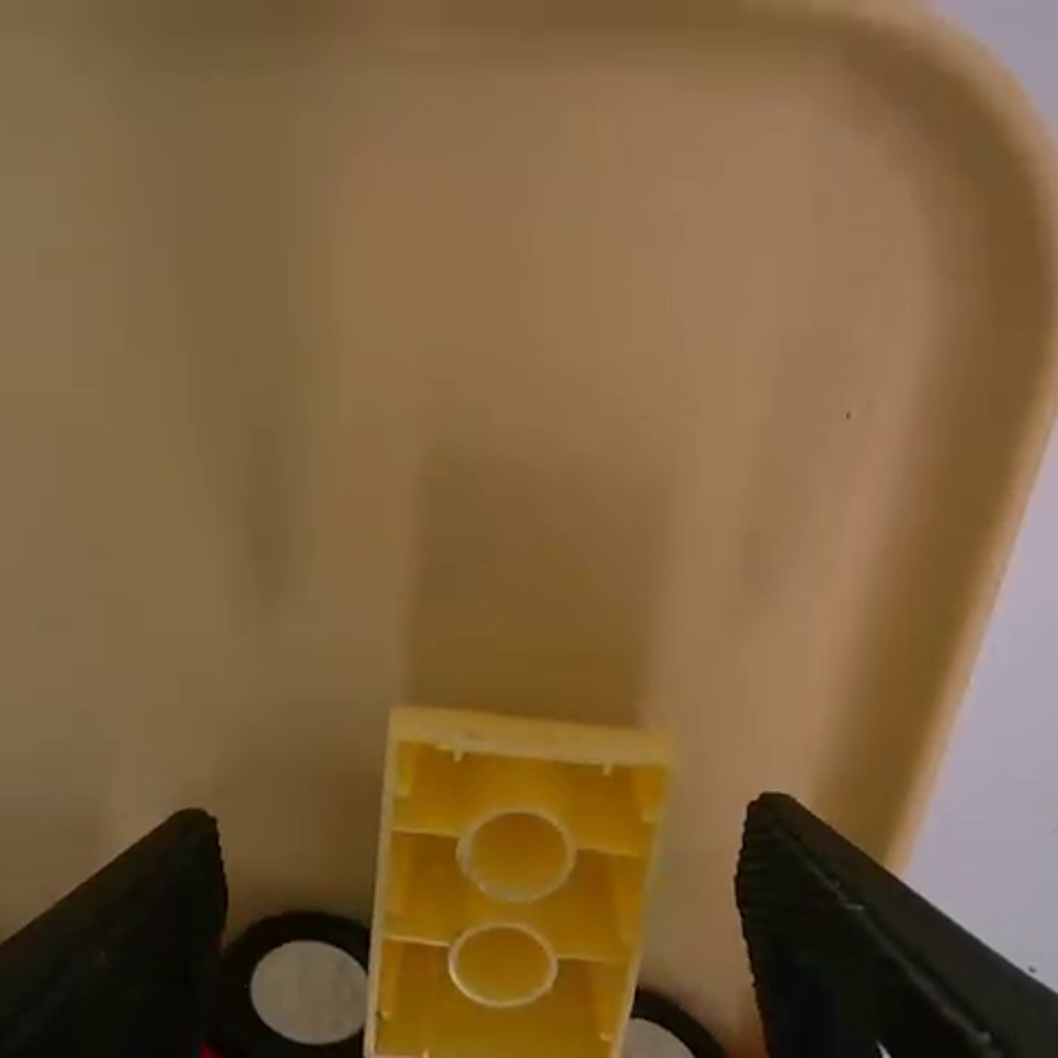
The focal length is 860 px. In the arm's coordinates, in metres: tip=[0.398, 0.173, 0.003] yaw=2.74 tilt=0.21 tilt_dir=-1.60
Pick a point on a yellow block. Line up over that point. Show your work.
Yellow block: at (508, 907)
Spot straight below the gripper: (483, 834)
Offset right in the image ≈ 0.002 m
Offset up in the image ≈ -0.011 m
Image right, in the arm's axes = (cos(yaw), sin(yaw)) = (cos(2.74), sin(2.74)) = (-0.920, 0.391)
Image up, in the arm's axes = (-sin(yaw), cos(yaw)) = (-0.391, -0.920)
Move = offset right × image right + offset up × image up = 0.002 × (-0.920, 0.391) + (-0.011) × (-0.391, -0.920) = (0.002, 0.011) m
Target = tip + move = (0.398, 0.173) + (0.002, 0.011) = (0.400, 0.184) m
Distance to move = √(0.002² + 0.011²) = 0.011 m
Lined up before the move (within 0.02 m)? 0.011 < 0.02, so yes
